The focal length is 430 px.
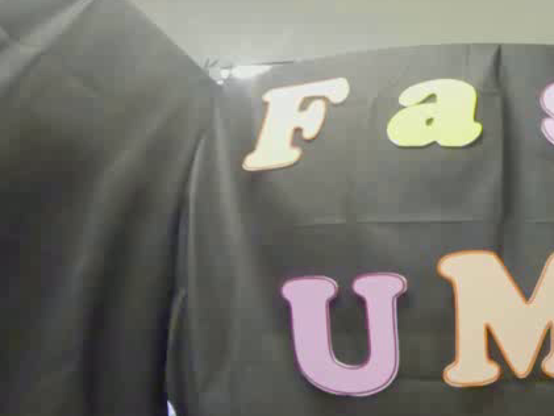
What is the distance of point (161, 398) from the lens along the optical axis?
106.3 cm

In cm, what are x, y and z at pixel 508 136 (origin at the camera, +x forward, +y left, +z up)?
(96.4, -54.8, 23.0)

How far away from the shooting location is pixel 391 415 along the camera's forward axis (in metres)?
0.807

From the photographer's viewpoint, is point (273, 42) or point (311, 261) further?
point (273, 42)

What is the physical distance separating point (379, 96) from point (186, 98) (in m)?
0.669

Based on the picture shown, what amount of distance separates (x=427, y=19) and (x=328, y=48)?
53.3 centimetres

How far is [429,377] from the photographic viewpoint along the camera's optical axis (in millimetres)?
801

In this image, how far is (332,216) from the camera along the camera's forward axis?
107.6 centimetres

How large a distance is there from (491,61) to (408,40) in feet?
3.708

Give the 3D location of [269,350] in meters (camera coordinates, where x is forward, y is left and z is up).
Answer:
(1.007, 0.034, -0.383)

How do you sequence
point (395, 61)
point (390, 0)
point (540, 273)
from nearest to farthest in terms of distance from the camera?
1. point (540, 273)
2. point (395, 61)
3. point (390, 0)

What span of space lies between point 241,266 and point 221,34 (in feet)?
5.721

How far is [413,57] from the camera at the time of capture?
121.8cm

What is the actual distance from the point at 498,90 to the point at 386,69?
1.136 feet

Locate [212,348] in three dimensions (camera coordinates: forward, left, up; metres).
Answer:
(1.072, 0.188, -0.387)

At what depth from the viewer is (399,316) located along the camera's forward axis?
0.890 meters

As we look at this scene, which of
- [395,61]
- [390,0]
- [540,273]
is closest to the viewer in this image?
[540,273]

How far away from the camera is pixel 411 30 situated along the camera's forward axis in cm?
207.1

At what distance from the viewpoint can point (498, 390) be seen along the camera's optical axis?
0.716m

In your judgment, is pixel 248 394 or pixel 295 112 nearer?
pixel 248 394

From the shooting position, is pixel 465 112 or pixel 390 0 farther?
pixel 390 0

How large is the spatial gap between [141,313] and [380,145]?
80.7cm

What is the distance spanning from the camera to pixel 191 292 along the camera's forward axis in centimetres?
115.3
